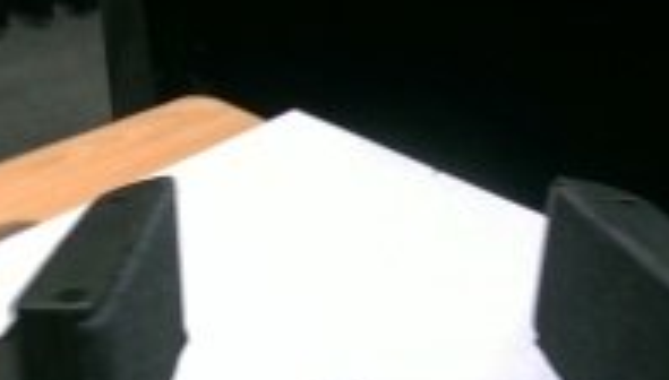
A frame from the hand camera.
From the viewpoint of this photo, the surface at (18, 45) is 251.5 cm away.
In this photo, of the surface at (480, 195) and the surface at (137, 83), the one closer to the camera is the surface at (480, 195).
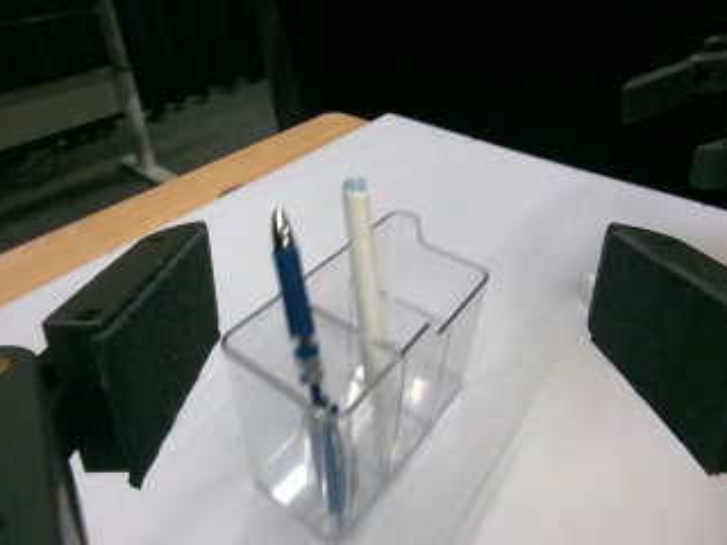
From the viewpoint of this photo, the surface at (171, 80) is 247.5 cm away.
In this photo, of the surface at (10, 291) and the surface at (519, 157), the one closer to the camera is the surface at (10, 291).
